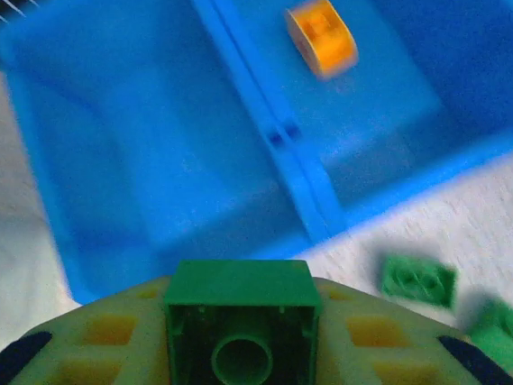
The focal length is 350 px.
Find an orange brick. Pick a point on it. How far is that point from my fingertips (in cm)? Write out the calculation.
Where the fingertips would meet: at (241, 296), depth ≈ 9.3 cm
Orange brick: at (320, 35), depth ≈ 28.2 cm
Forward = object depth - fingertip depth = 28.2 - 9.3 = 18.9 cm
Right of the fingertips ≈ 6.6 cm
Down from the fingertips ≈ -14.1 cm
Total distance = √(forward² + right² + down²) = √(18.9² + 6.6² + (-14.1)²) = 24.5 cm
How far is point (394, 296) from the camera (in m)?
0.26
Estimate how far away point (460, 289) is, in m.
0.26
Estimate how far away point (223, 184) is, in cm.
31.1
